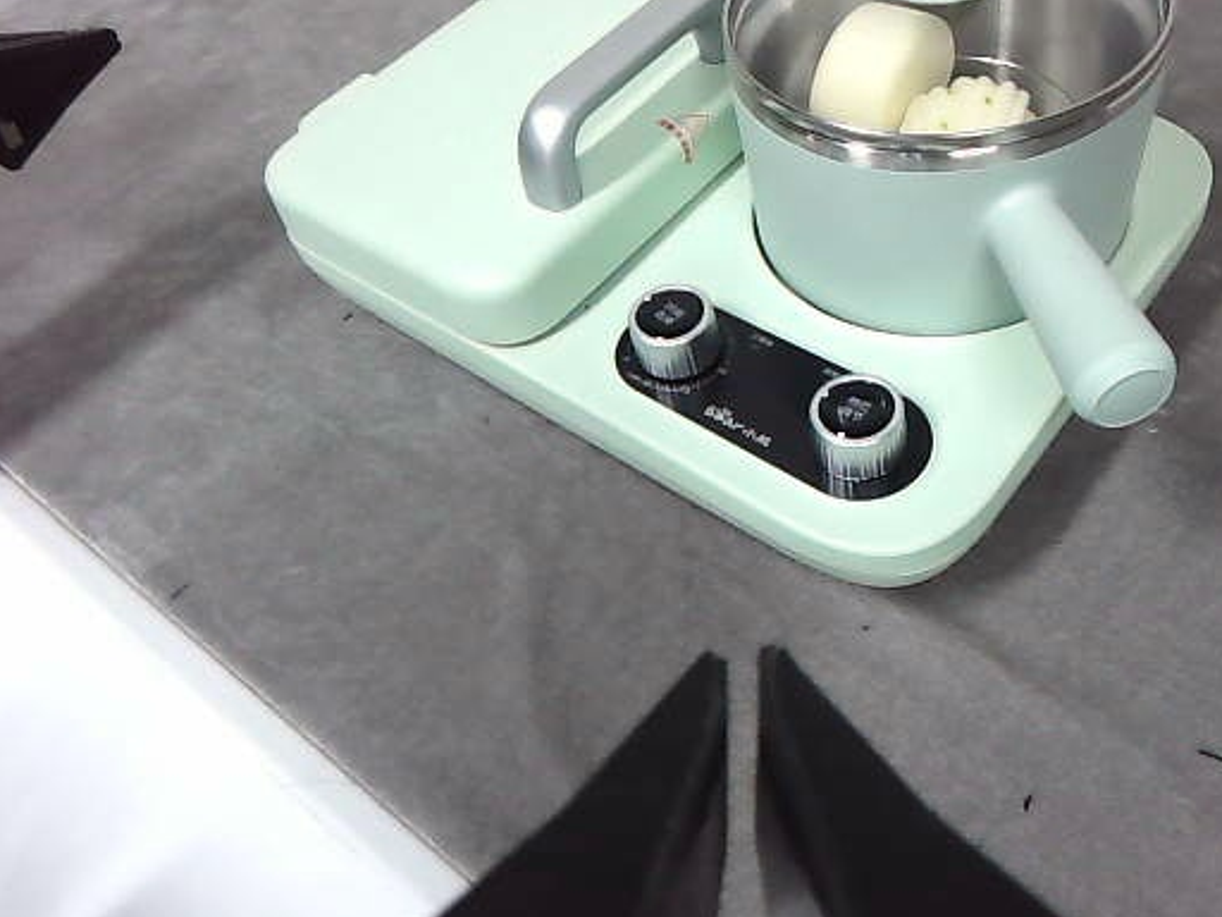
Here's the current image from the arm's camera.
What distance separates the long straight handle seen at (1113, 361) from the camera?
0.309 m
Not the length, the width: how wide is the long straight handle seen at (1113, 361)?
0.027 m
